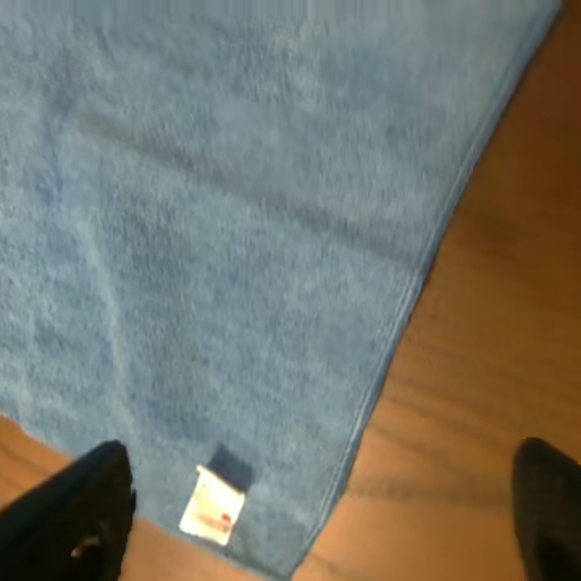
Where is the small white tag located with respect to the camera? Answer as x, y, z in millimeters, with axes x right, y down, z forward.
-45, 98, 225
